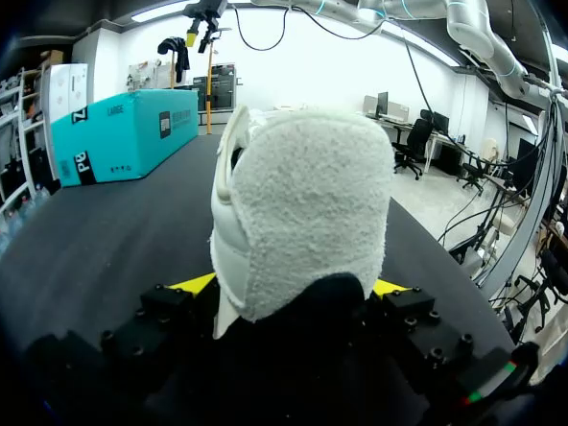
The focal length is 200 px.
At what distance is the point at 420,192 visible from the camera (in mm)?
2210

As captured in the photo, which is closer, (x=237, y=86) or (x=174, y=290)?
(x=174, y=290)

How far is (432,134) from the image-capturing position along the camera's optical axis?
2.557 meters

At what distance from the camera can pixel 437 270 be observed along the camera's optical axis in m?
0.150

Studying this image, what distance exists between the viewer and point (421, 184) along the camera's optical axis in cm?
246.4

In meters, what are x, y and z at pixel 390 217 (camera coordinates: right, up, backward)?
(0.135, -0.006, -0.231)

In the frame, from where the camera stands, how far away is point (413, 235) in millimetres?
198

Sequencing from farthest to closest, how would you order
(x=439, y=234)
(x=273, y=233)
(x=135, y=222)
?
(x=439, y=234) → (x=135, y=222) → (x=273, y=233)

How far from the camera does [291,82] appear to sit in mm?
2596

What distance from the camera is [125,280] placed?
0.120 m

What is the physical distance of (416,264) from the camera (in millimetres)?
159

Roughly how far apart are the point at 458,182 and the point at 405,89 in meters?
2.081

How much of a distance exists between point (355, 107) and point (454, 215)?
230.9 cm

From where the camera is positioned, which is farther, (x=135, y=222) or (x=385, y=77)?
(x=385, y=77)

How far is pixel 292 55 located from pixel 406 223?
3.190 meters

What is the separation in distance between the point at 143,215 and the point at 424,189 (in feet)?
9.963

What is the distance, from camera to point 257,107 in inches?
108.85

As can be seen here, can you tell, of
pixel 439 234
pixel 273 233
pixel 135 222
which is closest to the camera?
pixel 273 233

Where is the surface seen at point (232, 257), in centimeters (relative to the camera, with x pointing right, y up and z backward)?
(-1.7, -1.5, -6.5)

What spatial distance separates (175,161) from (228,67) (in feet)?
8.415

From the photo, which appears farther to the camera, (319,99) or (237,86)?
(319,99)

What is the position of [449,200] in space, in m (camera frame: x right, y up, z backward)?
(2.317, 0.160, -2.128)

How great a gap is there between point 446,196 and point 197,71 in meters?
3.961
